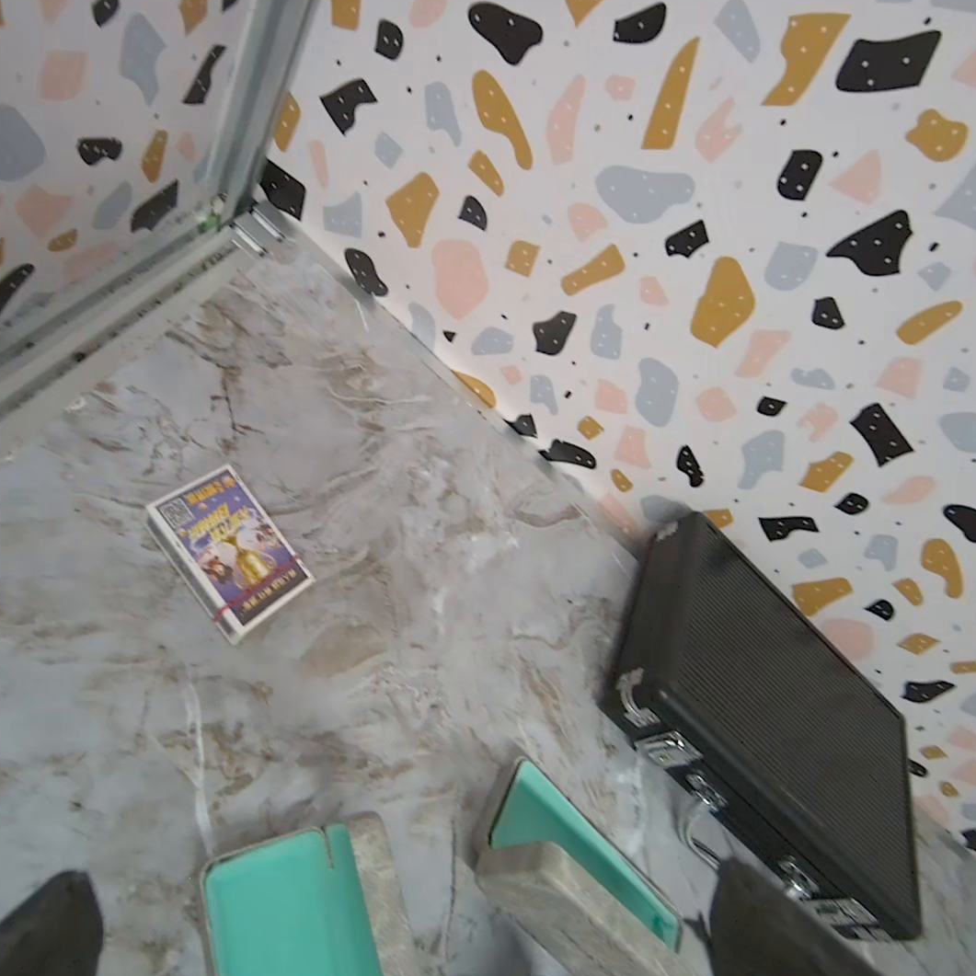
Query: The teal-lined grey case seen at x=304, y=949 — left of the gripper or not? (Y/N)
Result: Y
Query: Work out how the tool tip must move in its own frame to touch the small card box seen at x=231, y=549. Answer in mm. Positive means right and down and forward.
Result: (-100, 78, 261)
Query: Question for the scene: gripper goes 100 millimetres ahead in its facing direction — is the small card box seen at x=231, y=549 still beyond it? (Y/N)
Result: Y
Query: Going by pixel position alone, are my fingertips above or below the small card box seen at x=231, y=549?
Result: below
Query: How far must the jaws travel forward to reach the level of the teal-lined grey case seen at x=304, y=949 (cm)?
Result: 13.0
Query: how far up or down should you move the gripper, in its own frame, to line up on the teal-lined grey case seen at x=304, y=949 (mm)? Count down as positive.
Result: 222
